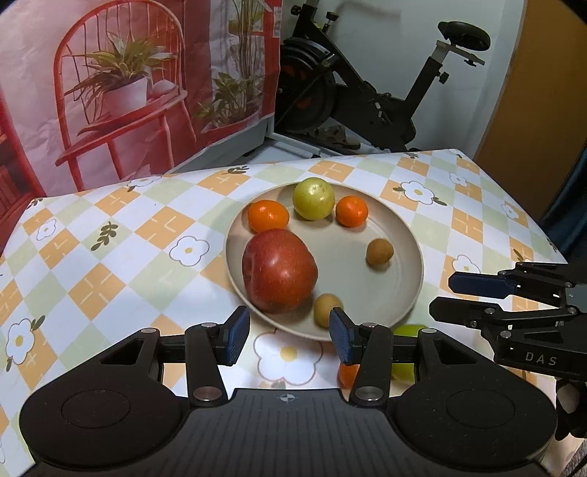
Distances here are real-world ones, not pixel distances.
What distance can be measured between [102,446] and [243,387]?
0.175 meters

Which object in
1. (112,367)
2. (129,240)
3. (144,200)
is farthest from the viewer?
(144,200)

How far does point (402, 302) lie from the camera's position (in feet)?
0.764

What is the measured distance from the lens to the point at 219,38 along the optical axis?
2.310 ft

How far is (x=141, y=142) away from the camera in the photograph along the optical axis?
688 millimetres

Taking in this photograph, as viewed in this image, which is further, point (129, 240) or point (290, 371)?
point (129, 240)

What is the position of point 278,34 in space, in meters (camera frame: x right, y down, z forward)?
(-0.039, -0.896, 0.897)

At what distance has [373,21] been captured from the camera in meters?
0.950

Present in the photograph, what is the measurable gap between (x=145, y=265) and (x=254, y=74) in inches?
38.68

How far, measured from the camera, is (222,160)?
1093 millimetres

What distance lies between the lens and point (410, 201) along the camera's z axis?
361 mm

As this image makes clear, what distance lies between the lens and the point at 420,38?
88.9 centimetres

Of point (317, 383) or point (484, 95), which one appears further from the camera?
point (484, 95)

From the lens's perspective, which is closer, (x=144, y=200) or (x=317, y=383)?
(x=317, y=383)

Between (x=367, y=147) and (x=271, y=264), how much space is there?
4.571 feet

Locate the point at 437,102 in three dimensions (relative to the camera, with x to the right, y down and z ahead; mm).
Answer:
(744, -724, 1081)

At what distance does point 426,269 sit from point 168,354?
10.95 inches

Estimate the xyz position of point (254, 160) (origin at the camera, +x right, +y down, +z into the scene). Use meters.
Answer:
(-0.162, -0.421, 1.265)

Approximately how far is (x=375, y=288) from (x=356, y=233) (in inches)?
2.90

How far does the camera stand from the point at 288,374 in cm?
20.6

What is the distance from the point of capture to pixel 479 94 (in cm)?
91.8

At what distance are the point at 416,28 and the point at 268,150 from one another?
99.4 centimetres

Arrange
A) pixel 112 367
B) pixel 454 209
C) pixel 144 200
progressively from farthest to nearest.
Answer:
1. pixel 454 209
2. pixel 144 200
3. pixel 112 367
